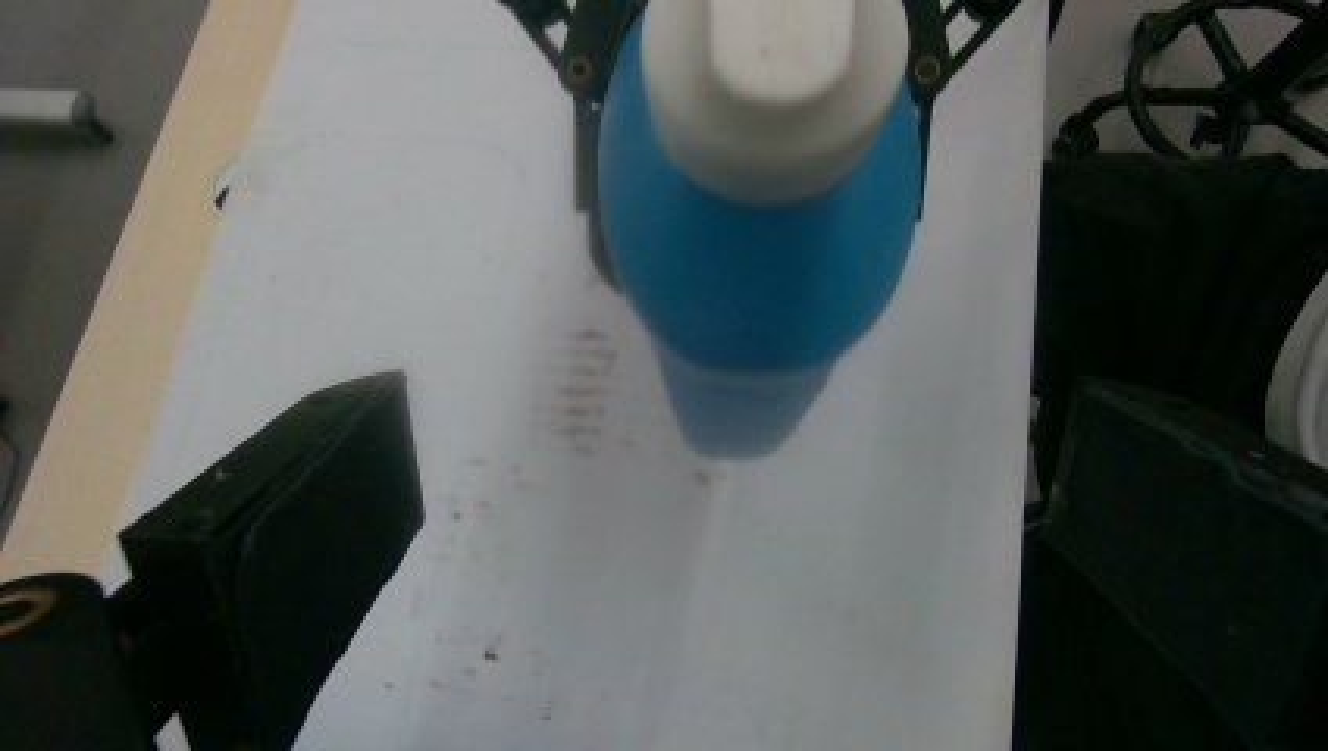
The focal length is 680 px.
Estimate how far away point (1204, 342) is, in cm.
43.2
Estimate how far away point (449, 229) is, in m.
0.421
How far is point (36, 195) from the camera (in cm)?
132.6
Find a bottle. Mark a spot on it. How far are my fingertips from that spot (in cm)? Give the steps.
Where the fingertips would meet: at (722, 421), depth ≈ 11.4 cm
Bottle: at (762, 179), depth ≈ 8.5 cm
Forward = object depth − fingertip depth = 8.5 − 11.4 = -2.9 cm
Right of the fingertips ≈ 0.3 cm
Down from the fingertips ≈ -3.2 cm
Straight-line distance = √(forward² + right² + down²) = √((-2.9)² + 0.3² + (-3.2)²) = 4.3 cm
